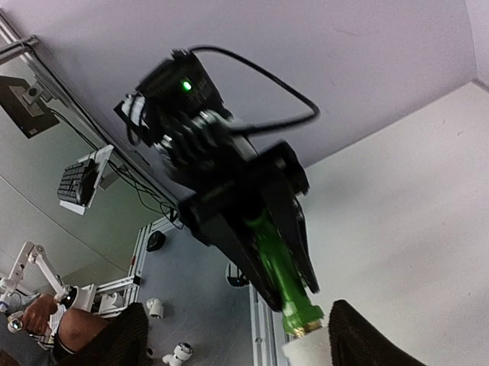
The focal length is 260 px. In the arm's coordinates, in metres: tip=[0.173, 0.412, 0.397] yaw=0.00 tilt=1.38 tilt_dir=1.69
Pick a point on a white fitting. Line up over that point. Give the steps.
White fitting: at (309, 350)
Where the gripper would land: (298, 346)
Gap right in the image: about 0.006 m
Gap up in the image: about -0.003 m
Image right, in the arm's axes = (cos(yaw), sin(yaw)) = (cos(0.00), sin(0.00)) = (1.000, 0.000)
Image up, in the arm's axes = (-sin(yaw), cos(yaw)) = (0.000, 1.000)
Move = gap right * image right + gap up * image up = 0.006 * (1.000, 0.000) + (-0.003) * (0.000, 1.000) = (0.006, -0.003) m
Goal = tip + move = (0.173, 0.412) + (0.006, -0.003) = (0.179, 0.409) m
Distance to move = sqrt(0.006^2 + (-0.003)^2) = 0.007 m
Already lined up (within 0.02 m)? 0.007 < 0.02, so yes
